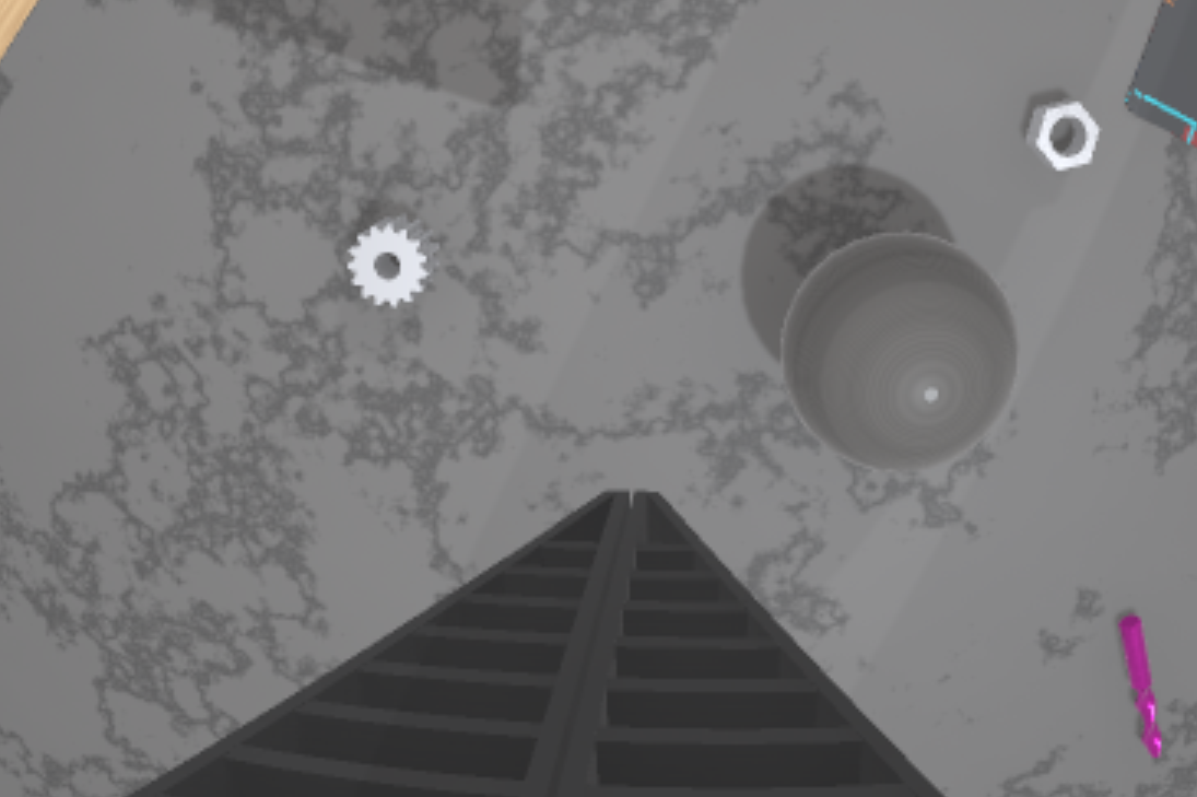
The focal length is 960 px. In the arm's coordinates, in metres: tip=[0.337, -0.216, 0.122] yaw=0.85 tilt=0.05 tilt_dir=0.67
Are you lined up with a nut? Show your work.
Nut: at (1080, 136)
Going straight down, the gripper lands at: (648, 277)
Error right in the picture: about 0.113 m
Error up in the picture: about 0.038 m
Picture right, in the arm's axes = (cos(yaw), sin(yaw)) = (cos(0.85), sin(0.85)) = (0.660, 0.751)
Picture up, in the arm's axes = (-sin(yaw), cos(yaw)) = (-0.751, 0.660)
Move = error right * picture right + error up * picture up = 0.113 * (0.660, 0.751) + 0.038 * (-0.751, 0.660) = (0.046, 0.110) m
Goal = tip + move = (0.337, -0.216) + (0.046, 0.110) = (0.383, -0.106) m
Length of the move = sqrt(0.046^2 + 0.110^2) = 0.119 m
Lined up (within 0.02 m)? 0.119 >= 0.02, so no
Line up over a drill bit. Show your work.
Drill bit: at (1142, 680)
Going straight down, the gripper lands at: (648, 277)
Error right in the picture: about 0.160 m
Error up in the picture: about -0.139 m
Picture right, in the arm's axes = (cos(yaw), sin(yaw)) = (cos(0.85), sin(0.85)) = (0.660, 0.751)
Picture up, in the arm's axes = (-sin(yaw), cos(yaw)) = (-0.751, 0.660)
Move = error right * picture right + error up * picture up = 0.160 * (0.660, 0.751) + (-0.139) * (-0.751, 0.660) = (0.210, 0.028) m
Goal = tip + move = (0.337, -0.216) + (0.210, 0.028) = (0.547, -0.188) m
Length of the move = sqrt(0.210^2 + 0.028^2) = 0.212 m
Lined up to begin with (within 0.02 m)? 0.212 >= 0.02, so no
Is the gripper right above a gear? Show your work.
Gear: at (385, 270)
Going straight down, the gripper lands at: (648, 277)
Error right in the picture: about -0.068 m
Error up in the picture: about 0.004 m
Picture right, in the arm's axes = (cos(yaw), sin(yaw)) = (cos(0.85), sin(0.85)) = (0.660, 0.751)
Picture up, in the arm's axes = (-sin(yaw), cos(yaw)) = (-0.751, 0.660)
Move = error right * picture right + error up * picture up = -0.068 * (0.660, 0.751) + 0.004 * (-0.751, 0.660) = (-0.048, -0.048) m
Goal = tip + move = (0.337, -0.216) + (-0.048, -0.048) = (0.289, -0.264) m
Length of the move = sqrt((-0.048)^2 + (-0.048)^2) = 0.068 m
Lined up (within 0.02 m)? 0.068 >= 0.02, so no
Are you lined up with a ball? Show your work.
Ball: at (900, 352)
Going straight down, the gripper lands at: (648, 277)
Error right in the picture: about 0.052 m
Error up in the picture: about -0.003 m
Picture right, in the arm's axes = (cos(yaw), sin(yaw)) = (cos(0.85), sin(0.85)) = (0.660, 0.751)
Picture up, in the arm's axes = (-sin(yaw), cos(yaw)) = (-0.751, 0.660)
Move = error right * picture right + error up * picture up = 0.052 * (0.660, 0.751) + (-0.003) * (-0.751, 0.660) = (0.037, 0.037) m
Goal = tip + move = (0.337, -0.216) + (0.037, 0.037) = (0.374, -0.179) m
Length of the move = sqrt(0.037^2 + 0.037^2) = 0.052 m
Lined up (within 0.02 m)? 0.052 >= 0.02, so no
